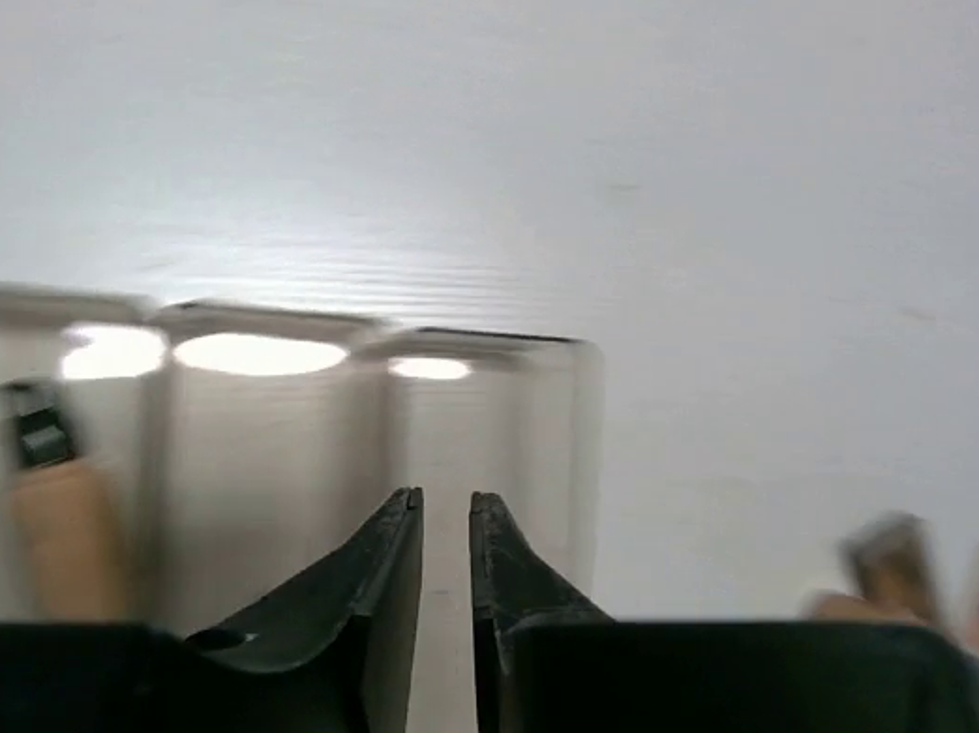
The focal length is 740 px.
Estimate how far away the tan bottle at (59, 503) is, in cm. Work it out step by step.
Physical size ≈ 3.5 cm
Edges: (14, 516), (109, 490)
Size in the image = √((109 − 14)² + (516 − 490)²) = 98 px
Distance from the camera = focal length × physical size / size in the image = 740 × 3.5 / 98 = 26.4 cm
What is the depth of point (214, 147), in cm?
29.0
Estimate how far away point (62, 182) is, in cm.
27.4
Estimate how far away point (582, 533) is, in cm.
35.0
